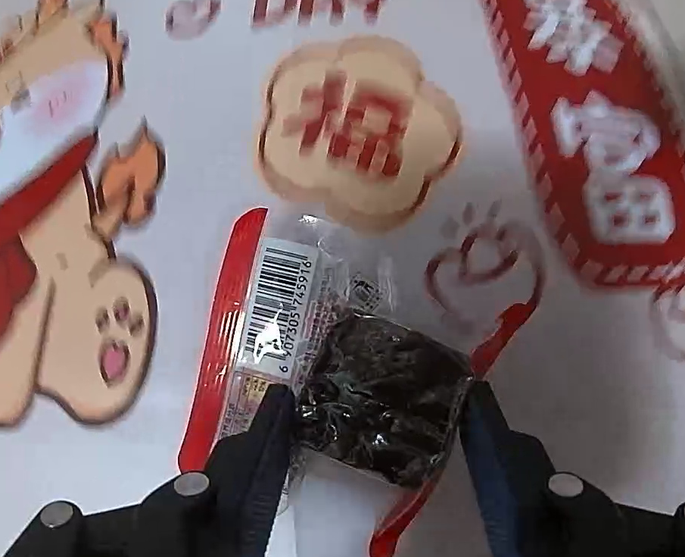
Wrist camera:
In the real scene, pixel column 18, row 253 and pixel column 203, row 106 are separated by 107 millimeters, point to point.
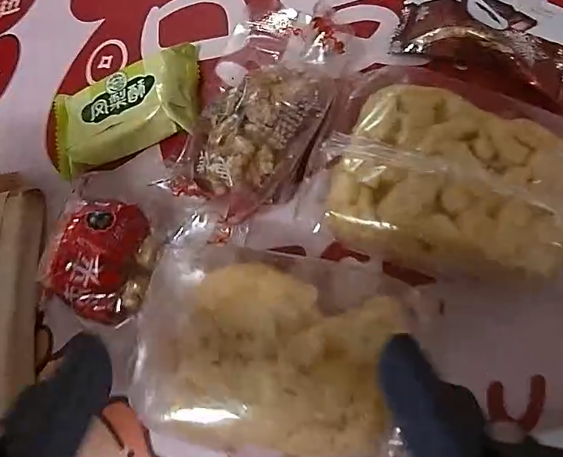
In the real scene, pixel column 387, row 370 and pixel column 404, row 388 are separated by 9 millimeters, point to point.
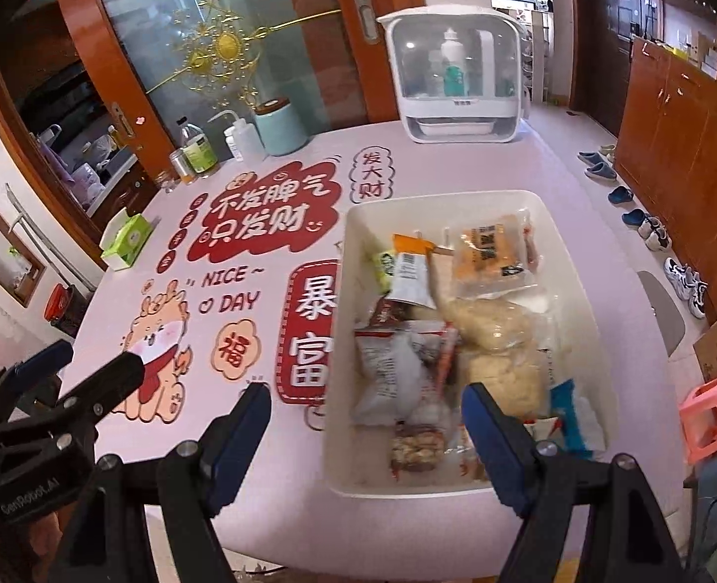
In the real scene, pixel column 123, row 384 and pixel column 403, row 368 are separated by 223 millimeters, point to point.
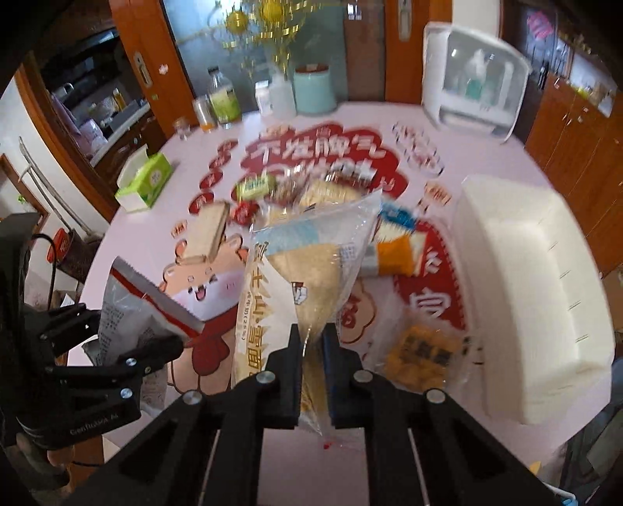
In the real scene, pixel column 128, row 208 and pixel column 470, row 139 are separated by 860 millimeters, point to point.
